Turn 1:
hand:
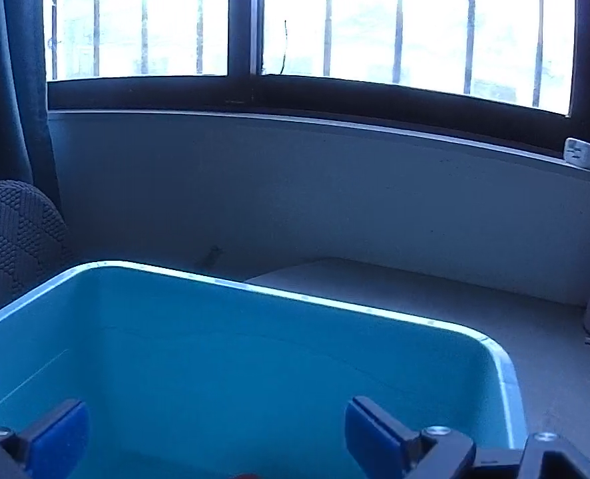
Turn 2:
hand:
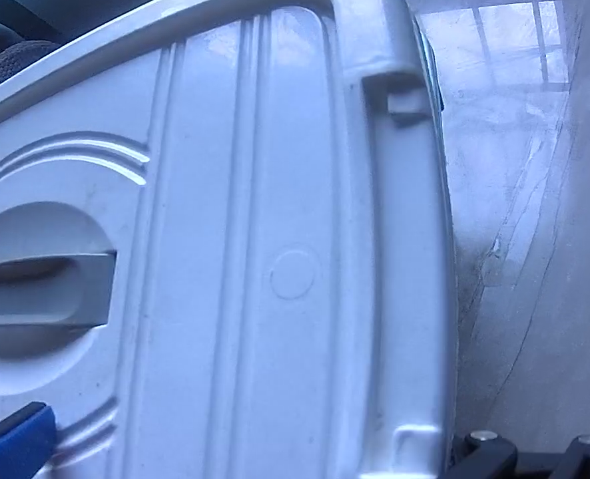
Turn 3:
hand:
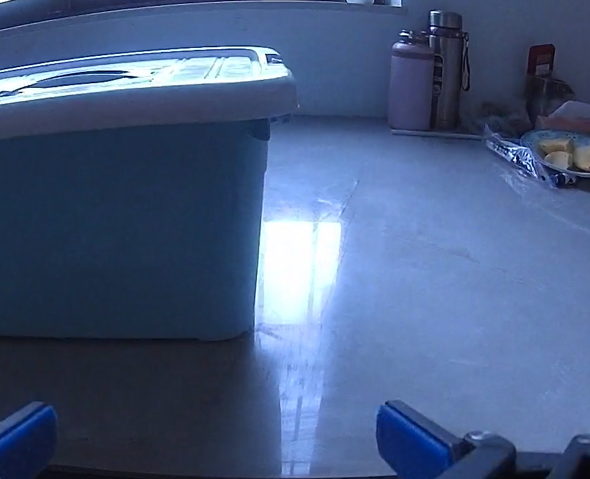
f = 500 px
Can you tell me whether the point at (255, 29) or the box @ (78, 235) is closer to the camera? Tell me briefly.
The box @ (78, 235) is closest.
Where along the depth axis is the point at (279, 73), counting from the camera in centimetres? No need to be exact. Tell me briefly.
Close to 26 cm.
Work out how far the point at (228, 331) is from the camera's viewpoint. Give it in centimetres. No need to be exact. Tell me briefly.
The camera is 35 cm from the point at (228, 331).
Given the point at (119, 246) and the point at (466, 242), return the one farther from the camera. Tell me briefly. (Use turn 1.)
The point at (119, 246) is further away.
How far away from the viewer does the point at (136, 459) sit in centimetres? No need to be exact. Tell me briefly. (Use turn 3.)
That's 25 cm.
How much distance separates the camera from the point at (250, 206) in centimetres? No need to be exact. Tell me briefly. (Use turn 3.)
About 31 cm from the camera.
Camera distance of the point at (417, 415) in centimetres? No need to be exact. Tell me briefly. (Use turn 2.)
It's about 9 cm away.
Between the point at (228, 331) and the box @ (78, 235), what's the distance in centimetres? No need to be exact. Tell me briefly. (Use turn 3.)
Close to 13 cm.
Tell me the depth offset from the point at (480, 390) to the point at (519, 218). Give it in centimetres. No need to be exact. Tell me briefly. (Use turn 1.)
51 cm farther.
